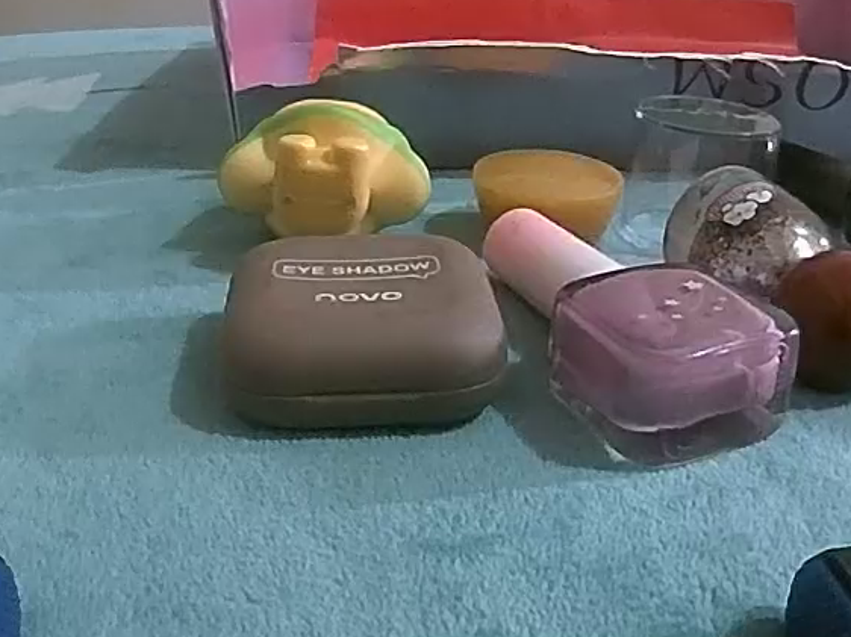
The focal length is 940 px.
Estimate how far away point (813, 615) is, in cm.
9.9
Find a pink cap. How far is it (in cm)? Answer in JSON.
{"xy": [526, 250], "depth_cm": 19.0}
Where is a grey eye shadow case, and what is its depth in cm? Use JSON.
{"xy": [341, 332], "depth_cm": 15.1}
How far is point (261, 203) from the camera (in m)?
0.214
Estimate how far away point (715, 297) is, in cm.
15.5
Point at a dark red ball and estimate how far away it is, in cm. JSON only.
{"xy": [845, 304], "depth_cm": 15.5}
